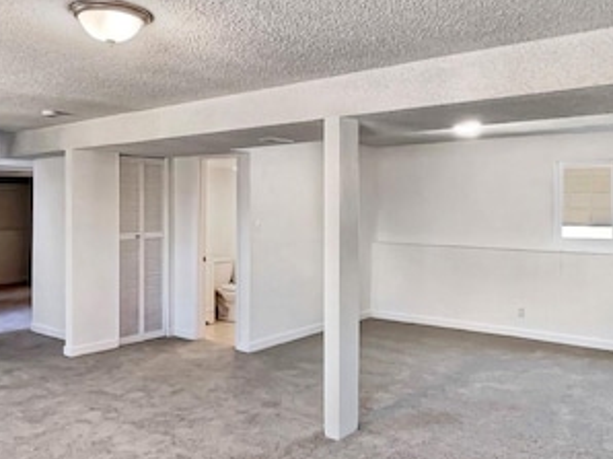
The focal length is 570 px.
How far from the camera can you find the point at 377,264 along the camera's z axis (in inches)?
312

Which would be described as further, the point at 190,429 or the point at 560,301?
the point at 560,301

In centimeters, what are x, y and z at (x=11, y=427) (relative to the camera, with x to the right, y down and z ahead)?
(-203, 138, 393)

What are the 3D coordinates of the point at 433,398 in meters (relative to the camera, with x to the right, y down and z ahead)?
(1.03, 1.37, 4.44)

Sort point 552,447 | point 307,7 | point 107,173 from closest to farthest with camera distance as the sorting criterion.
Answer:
point 307,7, point 552,447, point 107,173

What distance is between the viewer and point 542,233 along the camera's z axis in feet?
21.4

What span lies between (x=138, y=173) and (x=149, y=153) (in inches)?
17.3

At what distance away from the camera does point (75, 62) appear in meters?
3.51

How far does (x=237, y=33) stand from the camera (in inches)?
115

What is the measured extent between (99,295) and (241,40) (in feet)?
13.5

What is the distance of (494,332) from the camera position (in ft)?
22.4

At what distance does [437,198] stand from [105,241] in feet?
13.4

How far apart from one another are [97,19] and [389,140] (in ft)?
16.5

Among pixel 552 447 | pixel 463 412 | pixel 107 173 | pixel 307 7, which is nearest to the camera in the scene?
pixel 307 7

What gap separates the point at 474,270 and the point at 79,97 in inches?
193

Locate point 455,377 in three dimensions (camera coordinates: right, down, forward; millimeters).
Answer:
(1360, 1350, 4997)

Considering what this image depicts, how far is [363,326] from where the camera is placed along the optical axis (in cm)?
731

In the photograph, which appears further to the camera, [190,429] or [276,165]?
[276,165]

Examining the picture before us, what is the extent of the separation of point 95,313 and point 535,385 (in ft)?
14.8

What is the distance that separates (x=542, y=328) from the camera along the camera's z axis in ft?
21.3

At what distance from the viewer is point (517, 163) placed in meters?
6.69

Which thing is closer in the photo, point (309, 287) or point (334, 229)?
point (334, 229)

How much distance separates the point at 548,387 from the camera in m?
4.65
